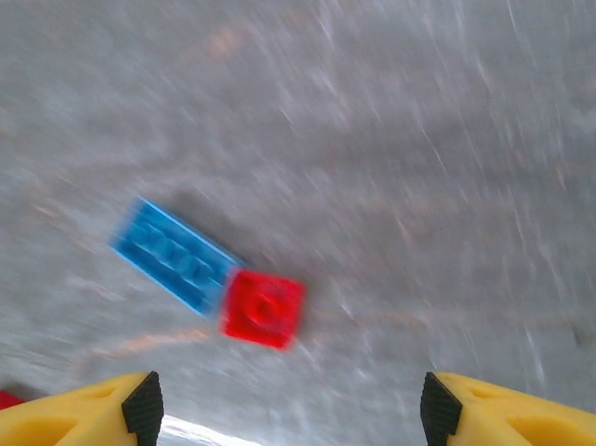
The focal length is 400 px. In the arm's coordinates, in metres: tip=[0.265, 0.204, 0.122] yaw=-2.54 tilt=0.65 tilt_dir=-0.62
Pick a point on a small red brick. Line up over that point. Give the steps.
Small red brick: at (263, 307)
Going straight down, the gripper lands at: (344, 343)
Offset right in the picture ≈ -0.035 m
Offset up in the picture ≈ 0.018 m
Picture right, in the arm's axes = (cos(yaw), sin(yaw)) = (cos(-2.54), sin(-2.54)) = (-0.824, -0.566)
Picture up, in the arm's axes = (-sin(yaw), cos(yaw)) = (0.566, -0.824)
Move = offset right × picture right + offset up × picture up = -0.035 × (-0.824, -0.566) + 0.018 × (0.566, -0.824) = (0.039, 0.005) m
Goal = tip + move = (0.265, 0.204) + (0.039, 0.005) = (0.304, 0.209) m
Distance to move = √(0.039² + 0.005²) = 0.039 m
Lined up before the move (within 0.02 m)? 0.039 ≥ 0.02, so no
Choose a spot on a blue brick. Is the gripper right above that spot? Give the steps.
Blue brick: at (175, 255)
Going straight down, the gripper lands at: (344, 343)
Offset right in the picture ≈ -0.081 m
Offset up in the picture ≈ 0.043 m
Picture right, in the arm's axes = (cos(yaw), sin(yaw)) = (cos(-2.54), sin(-2.54)) = (-0.824, -0.566)
Picture up, in the arm's axes = (-sin(yaw), cos(yaw)) = (0.566, -0.824)
Move = offset right × picture right + offset up × picture up = -0.081 × (-0.824, -0.566) + 0.043 × (0.566, -0.824) = (0.091, 0.010) m
Goal = tip + move = (0.265, 0.204) + (0.091, 0.010) = (0.356, 0.214) m
Distance to move = √(0.091² + 0.010²) = 0.092 m
Lined up (within 0.02 m)? 0.092 ≥ 0.02, so no
